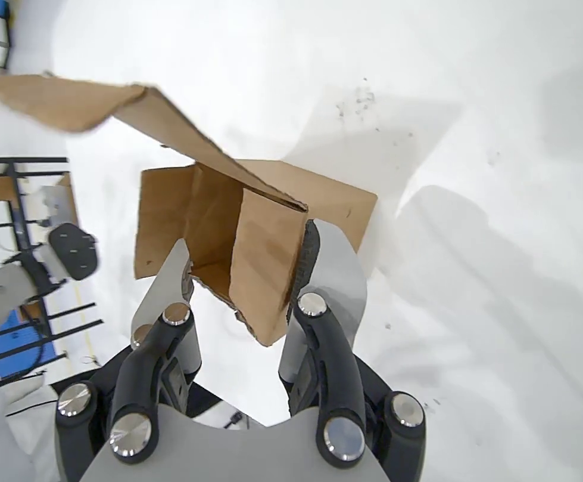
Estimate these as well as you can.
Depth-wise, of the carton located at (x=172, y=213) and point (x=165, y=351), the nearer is point (x=165, y=351).
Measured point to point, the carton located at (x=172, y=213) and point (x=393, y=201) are 13.1 centimeters apart.
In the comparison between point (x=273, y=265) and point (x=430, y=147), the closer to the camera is point (x=273, y=265).
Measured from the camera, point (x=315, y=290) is 9.6 centimeters away.
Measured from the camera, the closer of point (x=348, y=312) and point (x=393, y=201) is point (x=348, y=312).
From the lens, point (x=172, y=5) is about 25.2 centimeters away.
